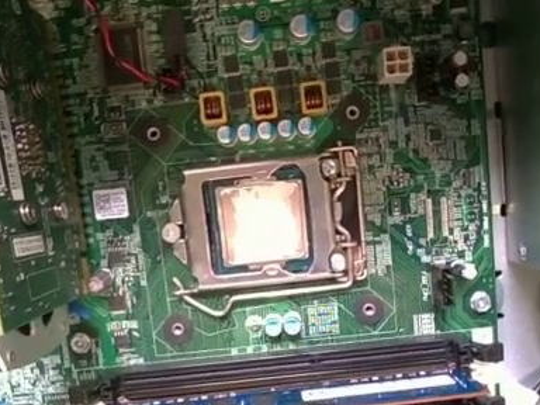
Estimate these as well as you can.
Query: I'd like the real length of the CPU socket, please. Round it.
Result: 7cm
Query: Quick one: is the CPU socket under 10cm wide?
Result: Yes
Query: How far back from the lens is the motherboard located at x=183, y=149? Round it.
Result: 21cm
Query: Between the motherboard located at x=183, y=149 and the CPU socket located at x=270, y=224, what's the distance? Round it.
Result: 4cm
